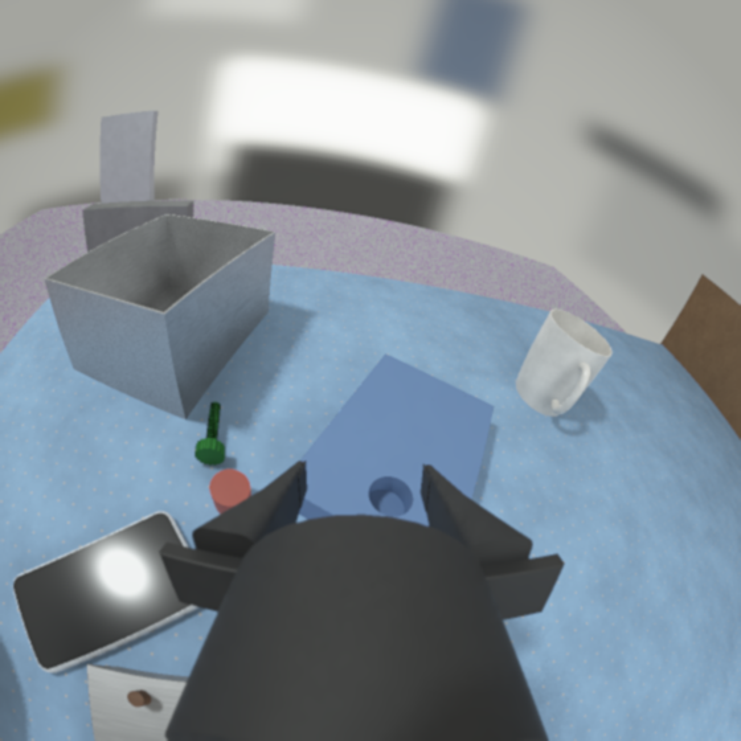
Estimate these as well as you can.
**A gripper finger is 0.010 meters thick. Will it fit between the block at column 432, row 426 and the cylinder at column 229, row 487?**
Yes.

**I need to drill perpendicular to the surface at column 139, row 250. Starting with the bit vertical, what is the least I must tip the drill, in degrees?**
90

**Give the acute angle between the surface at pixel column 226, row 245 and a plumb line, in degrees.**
0

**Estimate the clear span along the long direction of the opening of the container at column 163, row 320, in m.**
0.186

